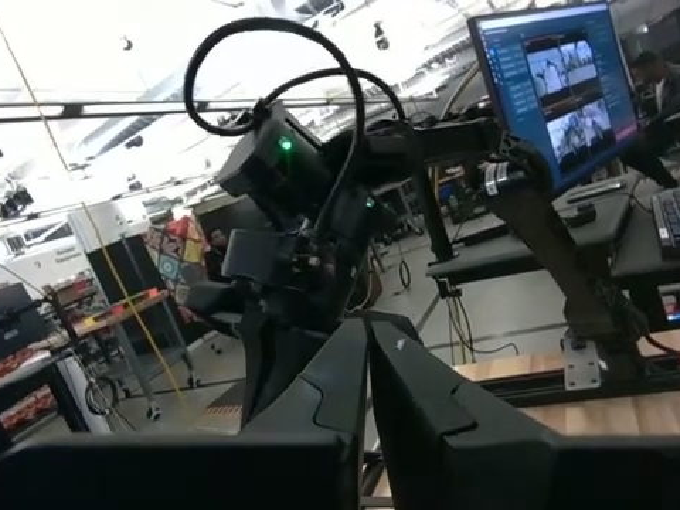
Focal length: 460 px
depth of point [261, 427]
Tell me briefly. Maybe 6 cm.
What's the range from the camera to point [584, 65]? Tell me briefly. Depth: 118 cm.
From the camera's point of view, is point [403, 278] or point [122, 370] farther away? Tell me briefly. Probably point [403, 278].
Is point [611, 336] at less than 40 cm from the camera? No.
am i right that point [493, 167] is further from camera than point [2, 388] No.
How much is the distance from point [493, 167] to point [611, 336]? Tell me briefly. Around 32 cm.
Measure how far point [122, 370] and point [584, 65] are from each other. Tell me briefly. Estimated: 432 cm.
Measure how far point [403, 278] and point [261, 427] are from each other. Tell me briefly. approx 497 cm
